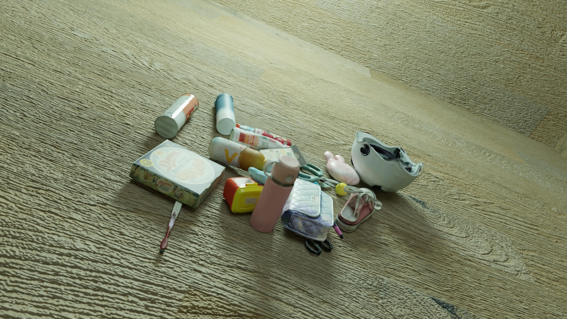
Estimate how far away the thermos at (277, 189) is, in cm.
97.0
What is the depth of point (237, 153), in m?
1.132
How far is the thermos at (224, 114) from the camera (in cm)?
140.8
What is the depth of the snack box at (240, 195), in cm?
103.7
